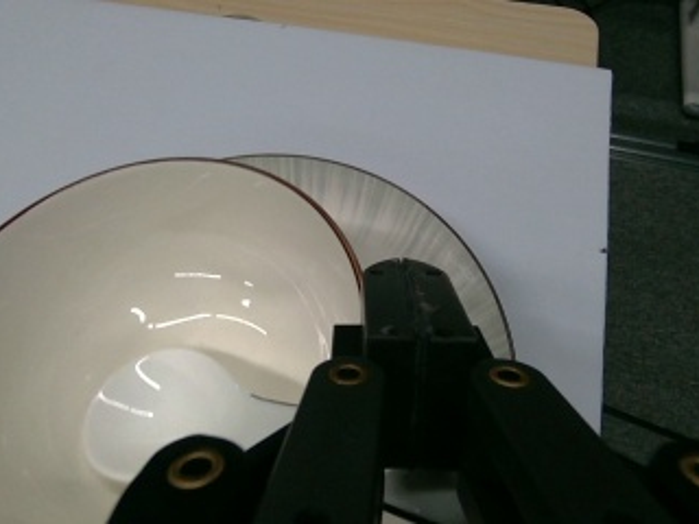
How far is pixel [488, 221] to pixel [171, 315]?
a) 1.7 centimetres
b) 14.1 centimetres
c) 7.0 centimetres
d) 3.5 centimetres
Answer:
b
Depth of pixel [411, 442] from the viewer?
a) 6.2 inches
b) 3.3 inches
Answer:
b
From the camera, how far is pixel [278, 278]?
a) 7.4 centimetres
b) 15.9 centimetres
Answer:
b
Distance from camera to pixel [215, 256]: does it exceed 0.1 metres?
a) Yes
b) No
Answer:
a
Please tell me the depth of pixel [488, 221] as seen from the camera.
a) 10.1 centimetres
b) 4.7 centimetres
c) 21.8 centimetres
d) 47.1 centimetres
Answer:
c
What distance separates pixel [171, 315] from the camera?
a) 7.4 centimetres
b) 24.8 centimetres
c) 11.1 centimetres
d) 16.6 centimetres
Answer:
d
